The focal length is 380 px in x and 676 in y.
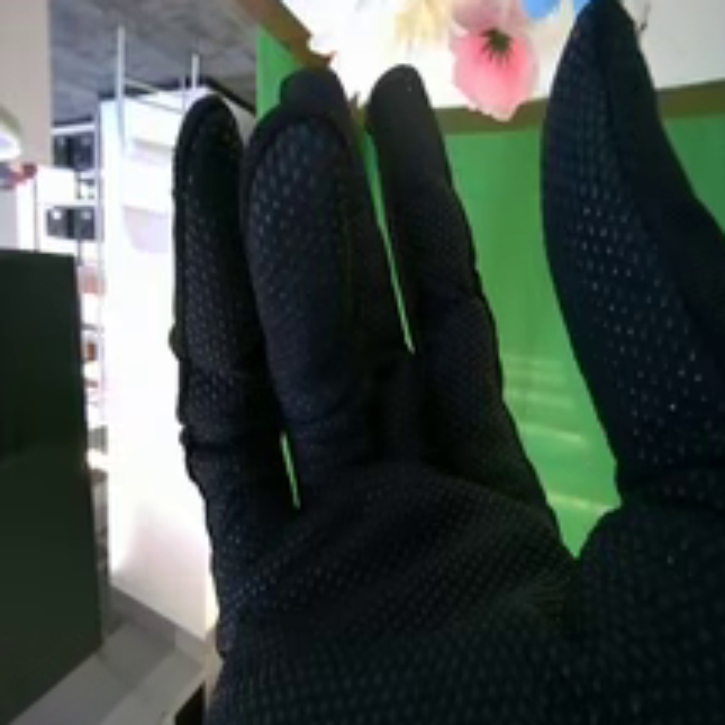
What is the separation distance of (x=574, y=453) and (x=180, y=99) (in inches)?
113.29

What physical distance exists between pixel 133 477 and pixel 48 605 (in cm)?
306.7

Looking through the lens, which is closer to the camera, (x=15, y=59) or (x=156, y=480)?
(x=15, y=59)

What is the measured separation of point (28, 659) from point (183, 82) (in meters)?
2.62

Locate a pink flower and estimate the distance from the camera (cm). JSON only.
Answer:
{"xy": [494, 65], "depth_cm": 21.0}

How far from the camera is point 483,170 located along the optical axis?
703mm

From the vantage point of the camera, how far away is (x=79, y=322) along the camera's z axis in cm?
58.3

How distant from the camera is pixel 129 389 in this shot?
3.18 m

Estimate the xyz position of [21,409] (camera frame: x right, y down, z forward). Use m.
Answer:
(-0.462, 0.036, 0.519)

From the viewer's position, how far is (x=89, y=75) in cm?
264.6

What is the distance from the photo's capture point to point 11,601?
1.686 feet

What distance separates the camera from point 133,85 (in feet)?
9.00

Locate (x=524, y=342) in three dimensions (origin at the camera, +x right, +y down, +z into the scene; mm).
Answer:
(294, -21, 686)

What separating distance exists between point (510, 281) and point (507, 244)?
0.04 m

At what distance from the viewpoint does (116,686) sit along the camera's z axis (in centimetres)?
294.4

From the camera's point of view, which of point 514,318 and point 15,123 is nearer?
point 15,123

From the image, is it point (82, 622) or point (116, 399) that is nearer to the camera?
point (82, 622)

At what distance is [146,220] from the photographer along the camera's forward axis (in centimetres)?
275.5
